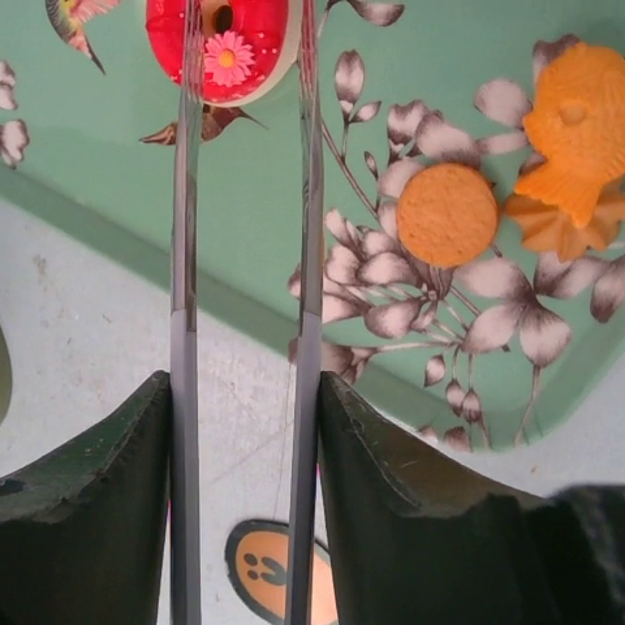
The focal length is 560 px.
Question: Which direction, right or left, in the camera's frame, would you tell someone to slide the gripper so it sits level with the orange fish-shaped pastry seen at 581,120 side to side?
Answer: Right

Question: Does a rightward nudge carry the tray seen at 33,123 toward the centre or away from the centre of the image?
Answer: Toward the centre

